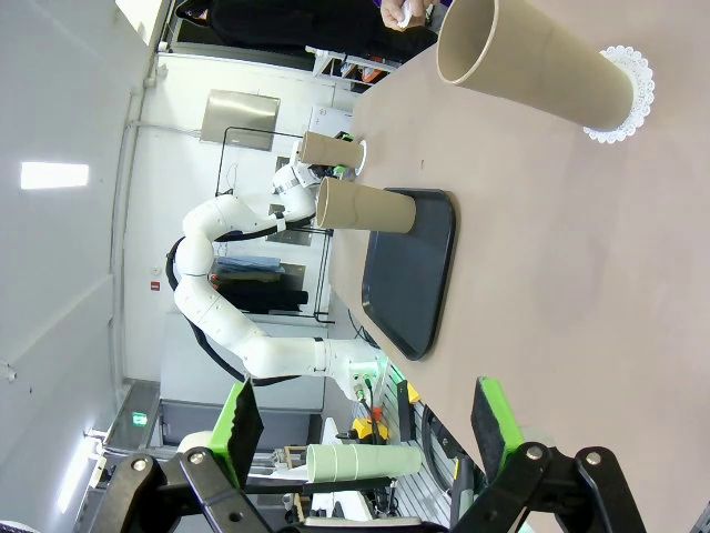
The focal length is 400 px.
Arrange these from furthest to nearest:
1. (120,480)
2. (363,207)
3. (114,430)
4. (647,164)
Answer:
(114,430) > (363,207) > (647,164) > (120,480)

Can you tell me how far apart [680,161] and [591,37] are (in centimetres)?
16.7

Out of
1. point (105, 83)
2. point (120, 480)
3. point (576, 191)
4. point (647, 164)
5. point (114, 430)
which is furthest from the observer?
point (114, 430)

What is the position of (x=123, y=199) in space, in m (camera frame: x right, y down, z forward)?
(-2.475, -0.808, 3.652)

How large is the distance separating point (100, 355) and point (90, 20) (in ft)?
10.370

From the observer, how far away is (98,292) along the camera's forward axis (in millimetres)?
3361

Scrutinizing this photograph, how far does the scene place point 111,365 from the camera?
3896 mm

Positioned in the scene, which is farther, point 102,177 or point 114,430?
point 114,430

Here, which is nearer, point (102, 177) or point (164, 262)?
point (102, 177)

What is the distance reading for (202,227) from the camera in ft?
3.583

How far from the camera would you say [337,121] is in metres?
4.236

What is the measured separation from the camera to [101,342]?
3550mm

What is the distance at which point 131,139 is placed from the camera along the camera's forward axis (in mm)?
3567

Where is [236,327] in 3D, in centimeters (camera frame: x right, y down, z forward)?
(-32.6, 13.2, 102.0)

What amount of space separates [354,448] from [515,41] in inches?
32.08

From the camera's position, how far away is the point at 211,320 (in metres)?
1.010

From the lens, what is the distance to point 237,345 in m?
1.020

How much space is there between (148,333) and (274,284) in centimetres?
160.9

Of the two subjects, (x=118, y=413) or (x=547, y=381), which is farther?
(x=118, y=413)

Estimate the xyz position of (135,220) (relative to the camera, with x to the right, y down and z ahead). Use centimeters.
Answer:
(-245.7, -61.6, 390.5)

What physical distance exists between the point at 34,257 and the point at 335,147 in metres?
2.387

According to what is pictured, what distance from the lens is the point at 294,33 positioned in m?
2.051

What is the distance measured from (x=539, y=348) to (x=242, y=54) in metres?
4.590
